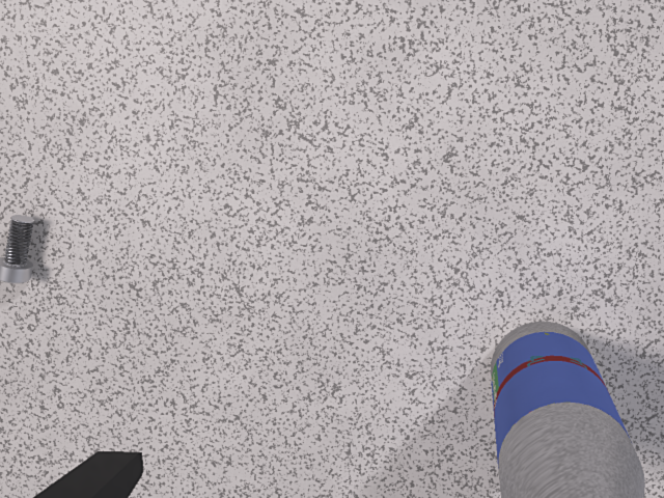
Forward gap along the gripper's pointing direction between gripper tips and the bottle at (557, 420) in centimetres? 11.8 cm.
The bolt at (17, 252): still ahead of the fingertips after they advance 40 cm in the direction they face? (Y/N) N.
Please report the distance between the lens and the spot at (589, 142). Measure in centimetres. 31.6 cm.
Where does the bolt at (17, 252) sit laterally compared with the fingertips in centimetres? 20.8 cm left.
Where does the spot at (534, 59) sit relative to the end effector, in its frame, along all three axes in centimetres? 3.5 cm right; 6.6 cm up; 22.2 cm forward.
Give me the fingertip distance to the spot at (239, 437). Measure in centimetres. 27.5 cm.
If the gripper were to line up with the bottle at (557, 420), would it shift left or right? Right.
